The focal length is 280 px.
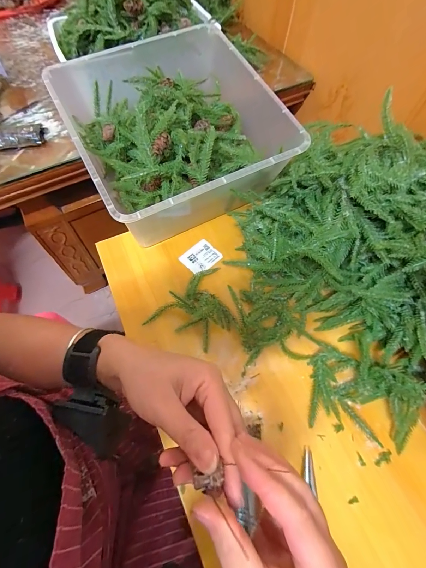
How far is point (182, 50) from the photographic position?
518mm

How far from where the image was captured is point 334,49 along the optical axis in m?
0.638

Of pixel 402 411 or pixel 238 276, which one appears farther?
pixel 238 276

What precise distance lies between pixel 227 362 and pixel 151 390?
0.638ft

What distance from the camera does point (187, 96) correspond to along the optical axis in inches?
16.26

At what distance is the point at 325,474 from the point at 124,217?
37.8 cm

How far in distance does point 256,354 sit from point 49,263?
1083 millimetres

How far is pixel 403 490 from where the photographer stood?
34.3 cm

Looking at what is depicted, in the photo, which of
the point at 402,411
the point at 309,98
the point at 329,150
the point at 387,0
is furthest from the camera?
the point at 309,98

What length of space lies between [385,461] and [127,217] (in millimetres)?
416

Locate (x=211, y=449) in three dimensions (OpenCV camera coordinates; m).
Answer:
(-0.002, 0.101, 0.178)

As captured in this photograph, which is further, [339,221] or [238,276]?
[238,276]

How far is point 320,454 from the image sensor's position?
1.154 feet

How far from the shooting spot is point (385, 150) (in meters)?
0.356

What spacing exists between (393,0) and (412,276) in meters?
0.525

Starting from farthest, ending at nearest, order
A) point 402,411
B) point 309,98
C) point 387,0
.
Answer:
point 309,98 > point 387,0 > point 402,411

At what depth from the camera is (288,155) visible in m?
0.386

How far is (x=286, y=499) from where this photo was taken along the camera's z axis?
6.23 inches

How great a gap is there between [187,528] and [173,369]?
0.286 m

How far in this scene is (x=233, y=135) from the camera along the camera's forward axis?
1.555 ft

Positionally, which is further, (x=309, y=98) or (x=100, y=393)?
(x=309, y=98)

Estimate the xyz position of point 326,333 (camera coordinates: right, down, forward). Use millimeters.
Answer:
(160, 69, 418)

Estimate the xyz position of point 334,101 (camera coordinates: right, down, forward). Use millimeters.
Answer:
(274, -418, 639)
